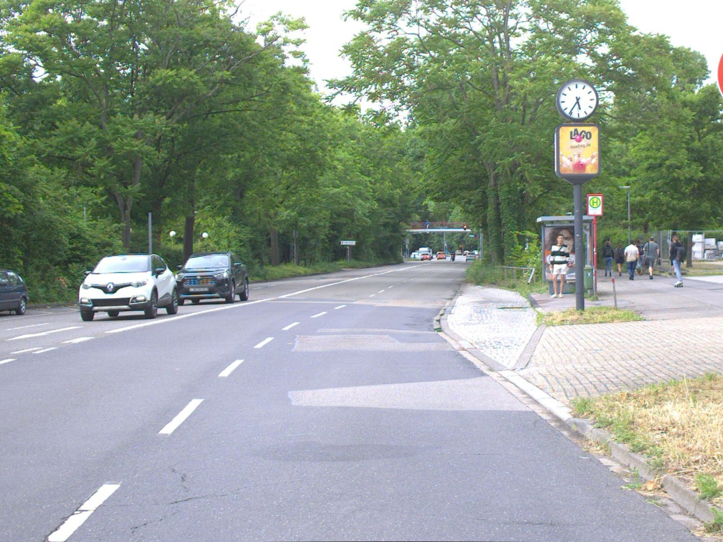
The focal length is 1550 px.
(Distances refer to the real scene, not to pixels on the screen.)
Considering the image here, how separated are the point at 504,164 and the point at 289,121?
40.0 ft

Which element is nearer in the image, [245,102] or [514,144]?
[514,144]

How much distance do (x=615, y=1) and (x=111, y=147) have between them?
2465cm

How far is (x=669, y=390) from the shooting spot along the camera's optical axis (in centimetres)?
1695

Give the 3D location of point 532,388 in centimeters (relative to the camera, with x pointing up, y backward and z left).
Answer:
(-138, -1831, -203)

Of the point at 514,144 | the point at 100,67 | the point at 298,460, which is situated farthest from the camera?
the point at 514,144

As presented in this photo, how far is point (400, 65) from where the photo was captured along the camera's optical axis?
229ft

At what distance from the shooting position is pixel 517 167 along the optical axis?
67.7 meters

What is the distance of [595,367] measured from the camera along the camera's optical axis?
20617 millimetres

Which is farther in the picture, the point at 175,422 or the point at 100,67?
the point at 100,67

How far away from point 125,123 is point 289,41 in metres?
8.16

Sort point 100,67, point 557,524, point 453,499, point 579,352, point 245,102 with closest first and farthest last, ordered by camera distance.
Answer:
point 557,524
point 453,499
point 579,352
point 100,67
point 245,102

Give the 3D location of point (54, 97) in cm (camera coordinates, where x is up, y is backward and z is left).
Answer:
(720, -6491, 1283)

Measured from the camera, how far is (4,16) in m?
66.1

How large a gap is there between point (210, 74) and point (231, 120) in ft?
32.5

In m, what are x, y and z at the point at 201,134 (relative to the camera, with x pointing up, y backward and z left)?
(6.08, -69.42, 7.18)

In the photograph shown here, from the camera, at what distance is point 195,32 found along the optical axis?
64315 millimetres

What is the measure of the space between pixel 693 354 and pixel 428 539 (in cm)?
1431

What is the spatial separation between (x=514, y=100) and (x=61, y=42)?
19.8 metres

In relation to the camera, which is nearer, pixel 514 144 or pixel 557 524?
pixel 557 524

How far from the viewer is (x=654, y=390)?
17015mm

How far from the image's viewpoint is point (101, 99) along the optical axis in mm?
66270

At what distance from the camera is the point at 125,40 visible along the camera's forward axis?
64916mm
